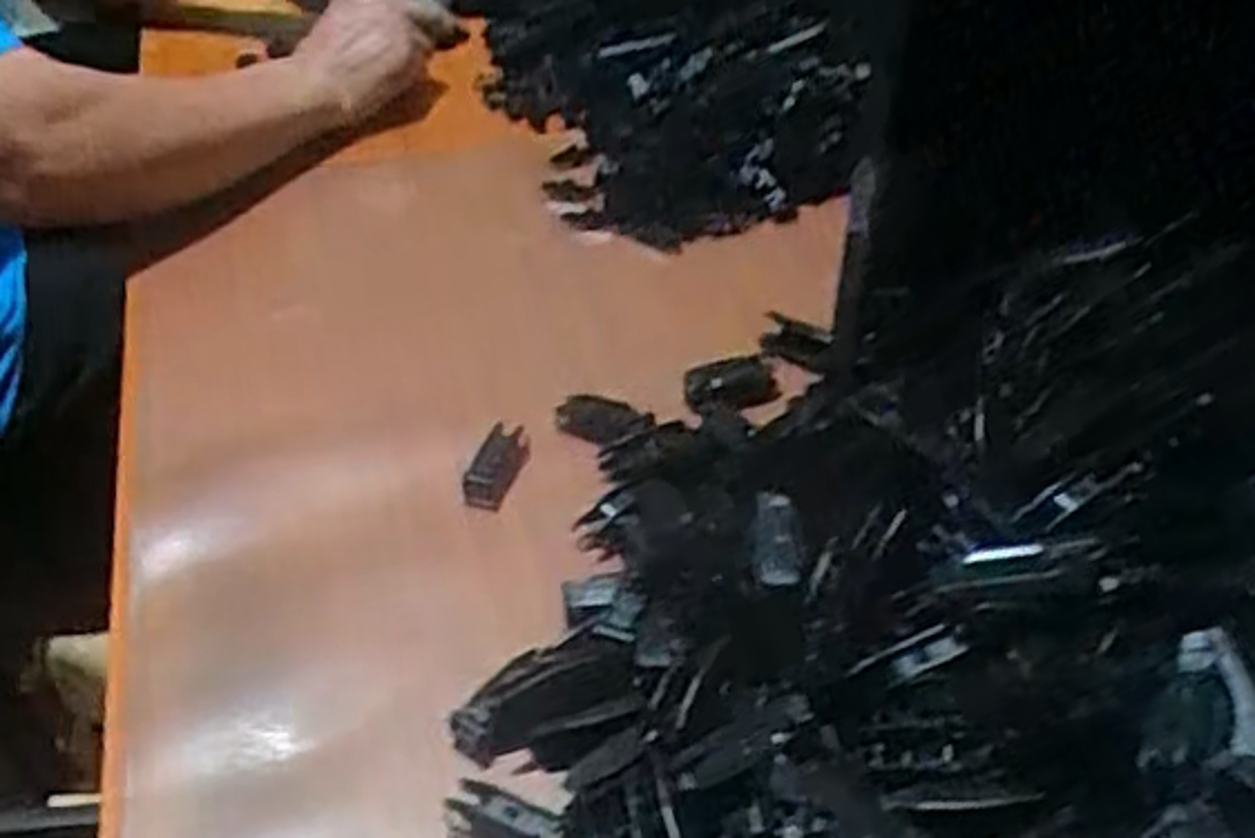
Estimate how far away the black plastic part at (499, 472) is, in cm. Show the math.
Endpoints: (519, 425), (472, 508)
True size ≈ 4.4 cm
Size in pixels = √((519 − 472)² + (508 − 425)²) = 95 px
Focal length ≈ 1290 px
Depth = focal length × true size ÷ size in pixels = 1290 × 4.4 ÷ 95 = 59.7 cm
